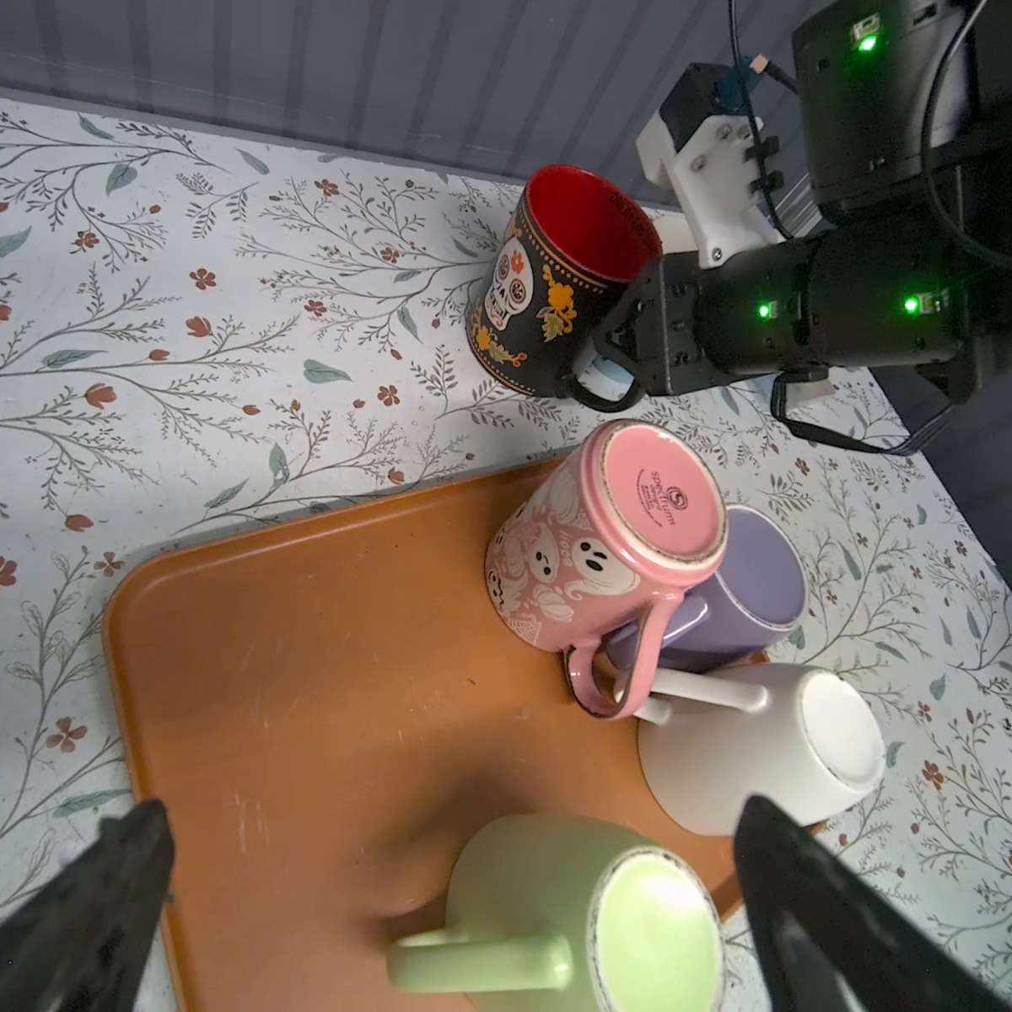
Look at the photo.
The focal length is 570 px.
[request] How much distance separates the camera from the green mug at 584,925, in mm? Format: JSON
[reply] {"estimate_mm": 192}
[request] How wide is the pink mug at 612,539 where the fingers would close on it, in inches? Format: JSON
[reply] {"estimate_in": 3.4}
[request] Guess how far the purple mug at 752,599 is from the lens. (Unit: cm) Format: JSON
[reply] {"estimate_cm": 30.9}
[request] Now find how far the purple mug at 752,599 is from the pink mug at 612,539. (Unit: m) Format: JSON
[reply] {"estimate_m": 0.111}
